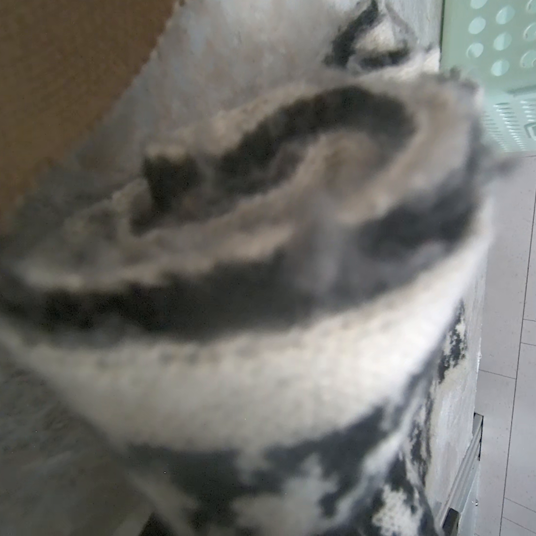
**Question:** How far do the fingertips need to slide left or right to match up with the mint-green basket seen at [523, 22]?
**Answer:** Right: 16 cm.

**Question:** Is it an upward or downward move in the gripper's image to point at the mint-green basket seen at [523, 22]?
**Answer:** Up.

